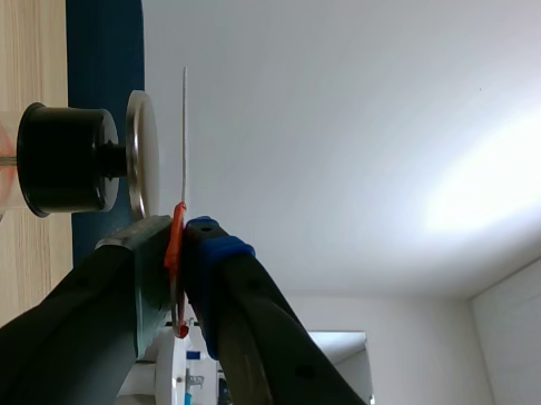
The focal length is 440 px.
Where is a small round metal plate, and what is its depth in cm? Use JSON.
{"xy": [141, 134], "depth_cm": 13.3}
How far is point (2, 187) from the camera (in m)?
0.14
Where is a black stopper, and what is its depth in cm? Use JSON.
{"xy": [70, 156], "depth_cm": 13.7}
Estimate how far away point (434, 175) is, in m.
1.50
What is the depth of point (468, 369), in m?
2.43
